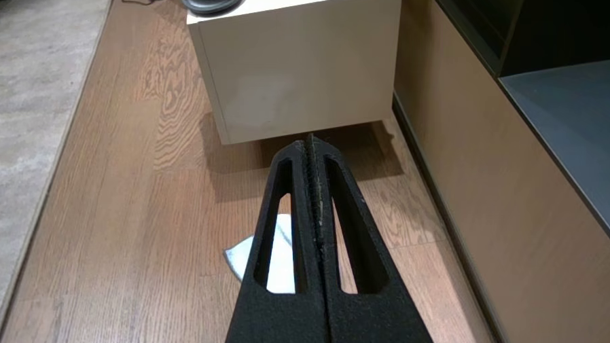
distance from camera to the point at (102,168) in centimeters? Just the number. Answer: 107.1
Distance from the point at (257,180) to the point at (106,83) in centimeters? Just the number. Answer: 66.3
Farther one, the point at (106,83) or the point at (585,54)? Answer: point at (106,83)
